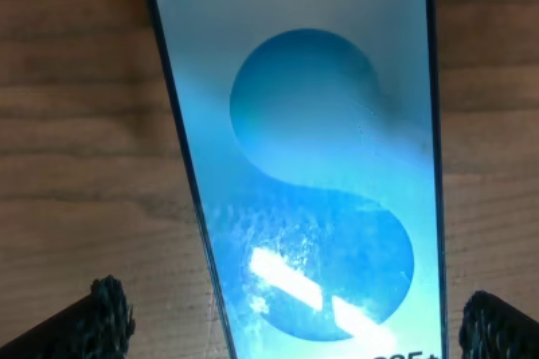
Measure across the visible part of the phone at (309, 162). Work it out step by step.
Actual size ≈ 7.5 cm
Endpoints: (186, 168), (439, 156)
Size in pixels = sqrt((439 - 186)^2 + (168 - 156)^2) = 253 px
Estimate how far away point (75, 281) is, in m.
0.147
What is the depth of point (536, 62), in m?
0.132
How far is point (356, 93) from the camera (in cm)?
12.2
